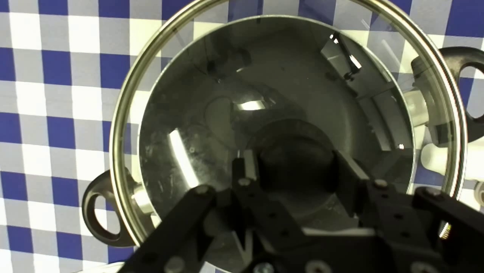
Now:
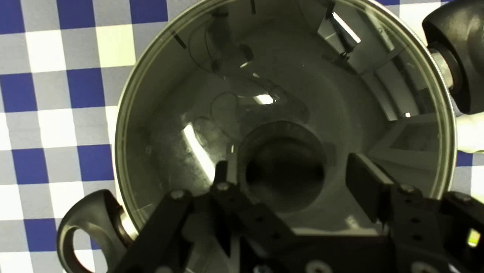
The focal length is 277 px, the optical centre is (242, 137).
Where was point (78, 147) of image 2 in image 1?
[103, 122]
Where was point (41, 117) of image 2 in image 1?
[74, 91]
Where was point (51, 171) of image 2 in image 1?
[78, 139]
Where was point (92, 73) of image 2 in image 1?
[121, 59]
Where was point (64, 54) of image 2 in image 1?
[99, 39]
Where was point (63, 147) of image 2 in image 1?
[90, 120]
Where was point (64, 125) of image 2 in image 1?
[93, 101]
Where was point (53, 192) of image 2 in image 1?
[78, 157]
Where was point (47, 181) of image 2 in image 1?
[74, 147]
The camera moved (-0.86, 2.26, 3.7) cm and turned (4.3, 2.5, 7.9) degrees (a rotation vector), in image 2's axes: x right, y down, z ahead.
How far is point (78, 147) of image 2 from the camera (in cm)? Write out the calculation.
In image 1: (103, 122)
Lens distortion: small
Corrected for the turn = (103, 122) rotated by (-4.3, -2.5, -7.9) degrees = (88, 163)
Parallax in y = 163 - 147 = 16 px
Pixels from centre = 163 - 137 = 26 px
Depth = (focal length × move down - pixels from centre × move ahead) / parallax = (277 × 2.26 - 26 × 3.7) / 16 = (626.02 - 96.2) / 16 = 529.82 / 16 = 33.1 cm
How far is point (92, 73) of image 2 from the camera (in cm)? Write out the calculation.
In image 1: (121, 59)
Lens distortion: small
Corrected for the turn = (121, 59) rotated by (-4.3, -2.5, -7.9) degrees = (100, 98)
Parallax in y = 98 - 73 = 25 px
Pixels from centre = 98 - 137 = -39 px
Depth = (focal length × move down - pixels from centre × move ahead) / parallax = (277 × 2.26 - (-39) × 3.7) / 25 = (626.02 - (-144.3)) / 25 = 770.32 / 25 = 30.8 cm
